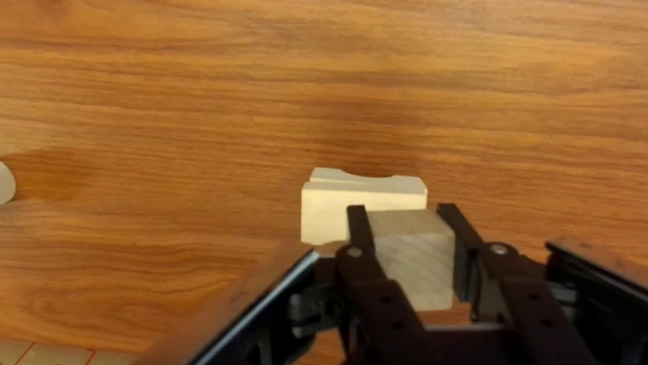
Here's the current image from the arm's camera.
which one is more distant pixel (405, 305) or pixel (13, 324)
Pixel (13, 324) is farther.
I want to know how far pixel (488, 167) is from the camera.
Approximately 0.241 m.
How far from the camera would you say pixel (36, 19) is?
Somewhere near 0.242 m.
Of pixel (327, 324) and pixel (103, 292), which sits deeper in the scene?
Pixel (103, 292) is the more distant one.
